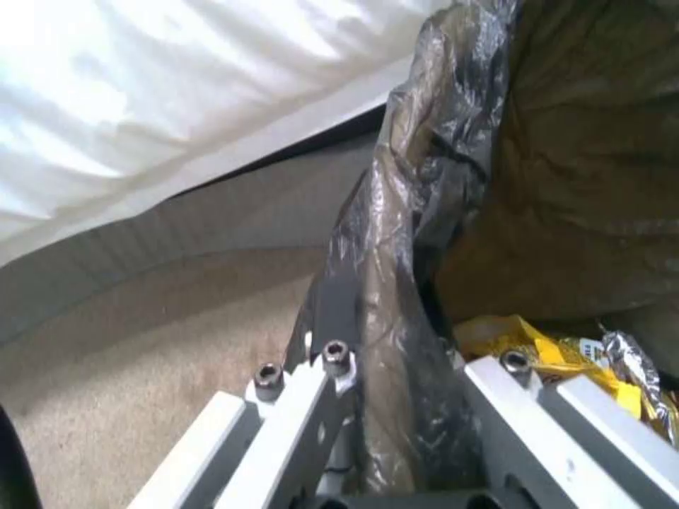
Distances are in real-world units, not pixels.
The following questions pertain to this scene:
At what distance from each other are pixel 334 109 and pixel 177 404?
0.443 meters

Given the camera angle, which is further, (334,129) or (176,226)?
(176,226)

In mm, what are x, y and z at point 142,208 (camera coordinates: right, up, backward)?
(-243, 43, -429)

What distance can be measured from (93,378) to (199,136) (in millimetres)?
462

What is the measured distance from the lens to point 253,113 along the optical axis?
38.0 cm

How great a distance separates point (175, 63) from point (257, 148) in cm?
10.7

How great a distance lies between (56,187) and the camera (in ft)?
1.262

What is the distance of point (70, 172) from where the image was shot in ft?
1.234

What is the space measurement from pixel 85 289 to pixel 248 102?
1.825 ft

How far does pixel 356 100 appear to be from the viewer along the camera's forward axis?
39.6 centimetres

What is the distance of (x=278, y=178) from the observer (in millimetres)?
535

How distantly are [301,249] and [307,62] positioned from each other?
1.161 feet

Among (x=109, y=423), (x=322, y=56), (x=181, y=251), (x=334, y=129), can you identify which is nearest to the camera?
(x=322, y=56)

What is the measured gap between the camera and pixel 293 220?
60.3 cm

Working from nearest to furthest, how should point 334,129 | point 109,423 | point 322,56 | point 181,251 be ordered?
point 322,56
point 334,129
point 109,423
point 181,251

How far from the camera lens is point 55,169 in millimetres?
372

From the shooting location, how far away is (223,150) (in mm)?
404

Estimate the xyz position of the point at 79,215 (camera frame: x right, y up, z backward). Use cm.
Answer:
(-31.4, 3.6, -41.8)

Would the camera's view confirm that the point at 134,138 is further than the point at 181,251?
No

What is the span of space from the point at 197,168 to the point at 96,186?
11.1 cm

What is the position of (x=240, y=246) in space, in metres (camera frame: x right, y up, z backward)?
(-0.185, 0.012, -0.654)

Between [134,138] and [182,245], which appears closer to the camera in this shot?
[134,138]

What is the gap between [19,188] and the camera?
378mm
